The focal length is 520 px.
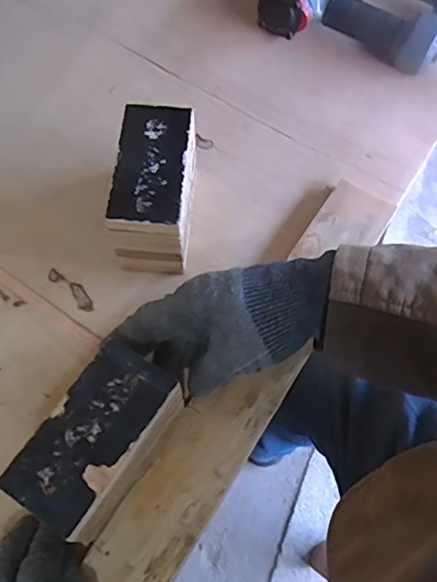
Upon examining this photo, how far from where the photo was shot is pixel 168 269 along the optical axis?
0.474m

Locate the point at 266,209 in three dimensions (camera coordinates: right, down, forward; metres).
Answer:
(0.047, -0.080, 0.521)

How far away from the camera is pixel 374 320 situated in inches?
13.08

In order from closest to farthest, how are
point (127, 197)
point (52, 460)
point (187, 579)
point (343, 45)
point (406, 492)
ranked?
1. point (52, 460)
2. point (127, 197)
3. point (406, 492)
4. point (343, 45)
5. point (187, 579)

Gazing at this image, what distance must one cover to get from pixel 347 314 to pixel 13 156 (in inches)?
15.12

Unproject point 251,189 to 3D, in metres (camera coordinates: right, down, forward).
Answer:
(0.033, -0.101, 0.529)

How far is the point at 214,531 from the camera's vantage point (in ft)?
3.120

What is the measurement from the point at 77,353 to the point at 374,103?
0.407 metres

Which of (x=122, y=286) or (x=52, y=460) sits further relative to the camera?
(x=122, y=286)

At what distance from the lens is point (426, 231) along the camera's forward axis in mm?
1198

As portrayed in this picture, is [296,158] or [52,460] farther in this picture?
[296,158]

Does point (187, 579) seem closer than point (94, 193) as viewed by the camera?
No

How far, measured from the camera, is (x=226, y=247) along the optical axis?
0.507 meters

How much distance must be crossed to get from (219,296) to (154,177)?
0.427 feet

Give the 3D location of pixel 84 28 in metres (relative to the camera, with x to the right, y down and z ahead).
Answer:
(-0.156, -0.305, 0.611)

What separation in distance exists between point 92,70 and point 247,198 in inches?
9.46

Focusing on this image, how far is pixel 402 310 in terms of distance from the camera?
323 mm

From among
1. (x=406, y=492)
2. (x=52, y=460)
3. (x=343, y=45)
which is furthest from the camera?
(x=343, y=45)

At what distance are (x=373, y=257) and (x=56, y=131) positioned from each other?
0.370m

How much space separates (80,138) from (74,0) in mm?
204

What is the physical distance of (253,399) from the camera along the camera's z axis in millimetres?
423

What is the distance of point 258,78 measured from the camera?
0.588 m

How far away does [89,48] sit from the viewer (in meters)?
0.602
